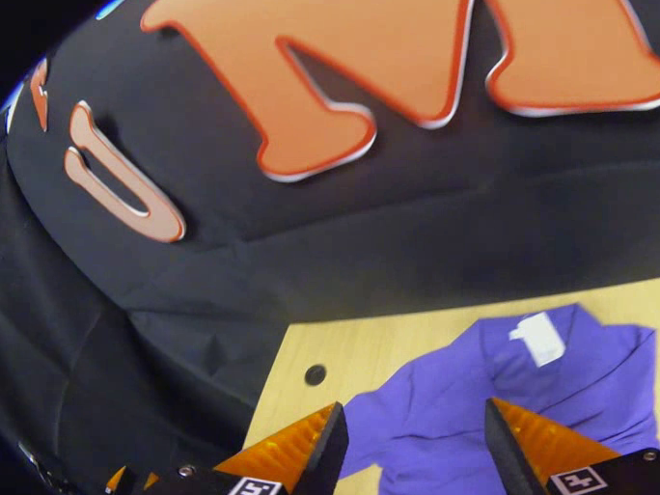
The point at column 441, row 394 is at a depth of 38.3 centimetres.
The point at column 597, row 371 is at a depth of 26.6 centimetres.
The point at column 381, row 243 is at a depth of 36.3 centimetres.
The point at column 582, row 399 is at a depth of 24.6 centimetres.
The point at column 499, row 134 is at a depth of 20.4 centimetres.
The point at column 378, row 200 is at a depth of 30.2 centimetres.
